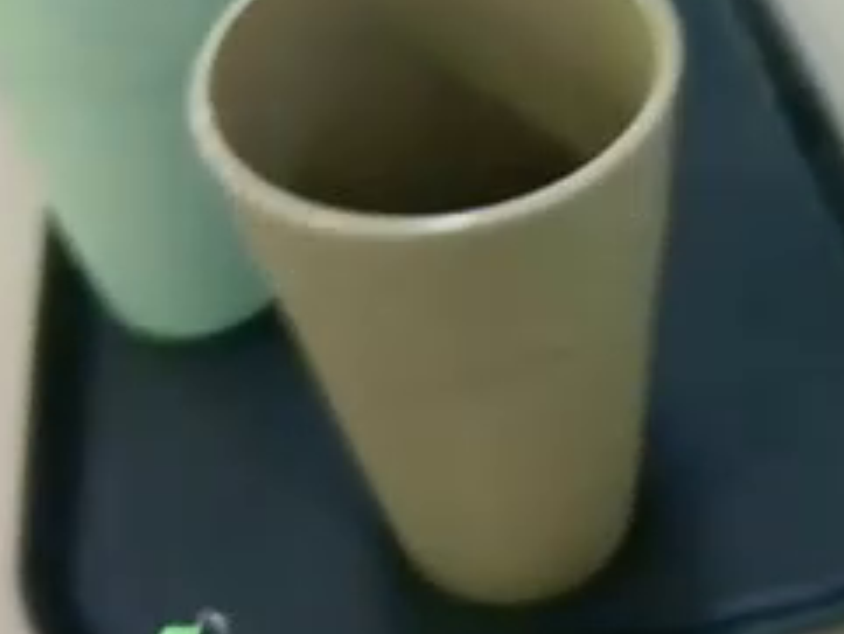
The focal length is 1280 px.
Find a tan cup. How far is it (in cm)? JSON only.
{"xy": [453, 243], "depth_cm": 19.7}
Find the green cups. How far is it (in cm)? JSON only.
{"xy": [82, 36], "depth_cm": 28.4}
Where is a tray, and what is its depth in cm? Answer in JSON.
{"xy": [800, 373], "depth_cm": 35.8}
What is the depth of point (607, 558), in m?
0.323
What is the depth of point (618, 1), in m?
0.239
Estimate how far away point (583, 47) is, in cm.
25.6
